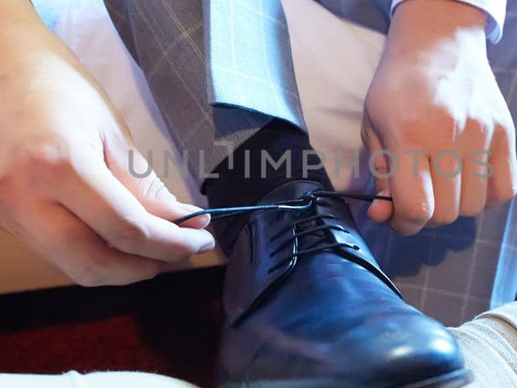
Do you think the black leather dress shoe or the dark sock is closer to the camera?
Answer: the black leather dress shoe
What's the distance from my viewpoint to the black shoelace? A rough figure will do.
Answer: 0.62 m
